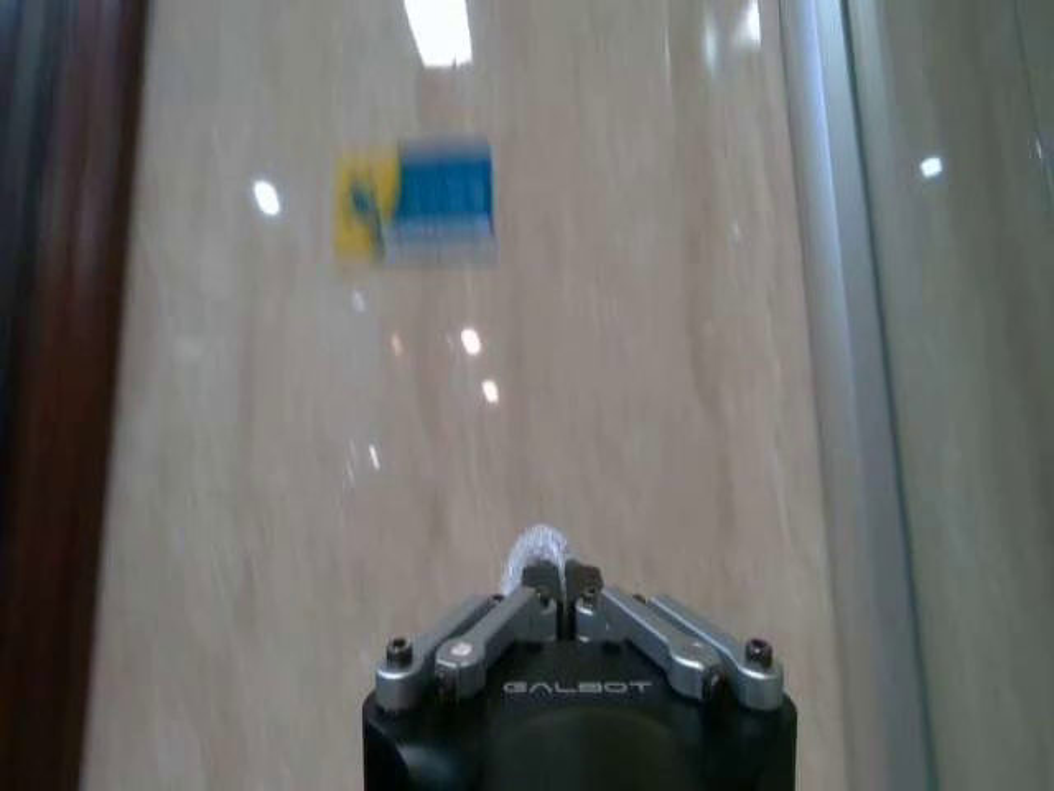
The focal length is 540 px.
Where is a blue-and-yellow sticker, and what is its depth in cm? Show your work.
Location: (412, 198)
Opposite edges: (337, 204), (492, 200)
Size in pixels = √((492 − 337)² + (204 − 200)²) = 155 px
True size ≈ 11.4 cm
Distance from the camera = focal length × true size ÷ size in pixels = 540 × 11.4 ÷ 155 = 39.7 cm
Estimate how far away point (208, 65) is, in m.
0.41
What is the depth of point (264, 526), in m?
0.36
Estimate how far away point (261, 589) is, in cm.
35.8
